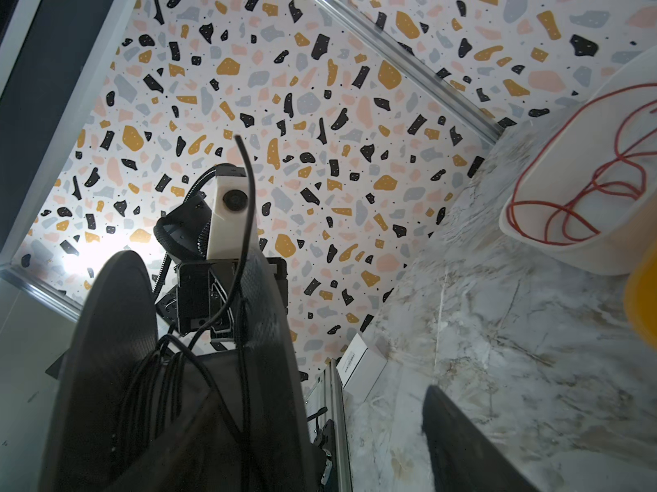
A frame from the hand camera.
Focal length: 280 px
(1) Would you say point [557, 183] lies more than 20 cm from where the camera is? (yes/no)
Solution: yes
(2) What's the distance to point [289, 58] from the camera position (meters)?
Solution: Roughly 0.705 m from the viewpoint.
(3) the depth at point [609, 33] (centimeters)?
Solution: About 39.0 cm.
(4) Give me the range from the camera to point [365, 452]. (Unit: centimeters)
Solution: 46.8 cm.
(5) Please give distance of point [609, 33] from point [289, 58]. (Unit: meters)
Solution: Somewhere around 0.605 m.
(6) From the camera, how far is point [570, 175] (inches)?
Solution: It's roughly 14.9 in from the lens.
